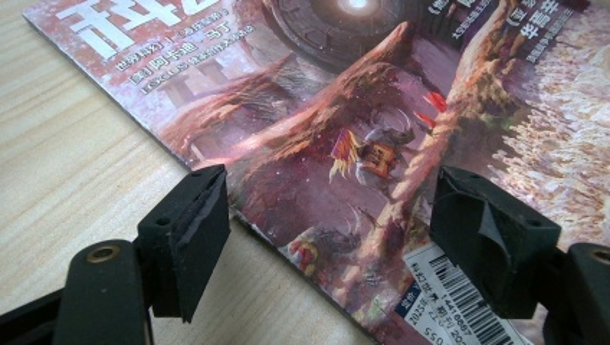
Q: I need to know if the magazine at (324, 108) is closer than 0.05 m to the camera. Reply YES or NO.
A: NO
Q: what is distance between the magazine at (324, 108) and pixel (226, 22)
Give it in metres.
A: 0.067 m
Q: Along the viewing direction, how far away is pixel (226, 22) in metres?
A: 0.147 m
Q: Depth check: is pixel (281, 329) in front of pixel (43, 97) from the camera's point of view? Reply YES or NO.
A: YES
Q: please estimate depth for pixel (268, 76)
Give it in metres.
A: 0.132 m
Q: How far away from the viewer does pixel (269, 222) sit in metres?
A: 0.101 m
